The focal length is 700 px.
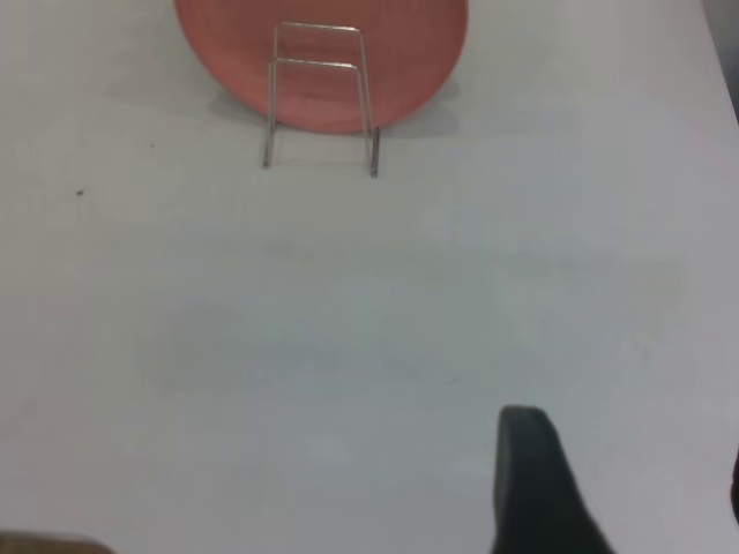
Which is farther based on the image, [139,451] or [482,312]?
[482,312]

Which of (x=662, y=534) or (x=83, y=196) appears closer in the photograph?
(x=662, y=534)

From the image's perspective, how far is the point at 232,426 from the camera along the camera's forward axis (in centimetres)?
44.1

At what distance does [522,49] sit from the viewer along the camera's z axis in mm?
628

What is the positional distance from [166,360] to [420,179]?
235 millimetres

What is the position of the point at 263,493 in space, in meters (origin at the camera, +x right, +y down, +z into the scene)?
(-0.059, 0.125, 0.420)

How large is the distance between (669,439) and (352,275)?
0.759 feet

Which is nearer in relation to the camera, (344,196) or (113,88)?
(344,196)

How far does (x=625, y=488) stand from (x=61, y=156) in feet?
1.535

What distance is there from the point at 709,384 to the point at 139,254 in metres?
0.399

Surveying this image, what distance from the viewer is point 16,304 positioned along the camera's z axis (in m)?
0.483

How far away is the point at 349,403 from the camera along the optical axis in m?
0.450

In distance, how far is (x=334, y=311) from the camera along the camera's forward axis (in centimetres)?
48.6

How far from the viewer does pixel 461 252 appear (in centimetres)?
51.4

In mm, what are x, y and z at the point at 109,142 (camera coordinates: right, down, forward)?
(-201, -111, 560)

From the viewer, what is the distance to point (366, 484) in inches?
16.70

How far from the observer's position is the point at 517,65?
617 millimetres

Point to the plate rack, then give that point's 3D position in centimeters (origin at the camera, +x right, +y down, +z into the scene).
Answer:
[318,62], at (-3.5, -16.9, 54.2)
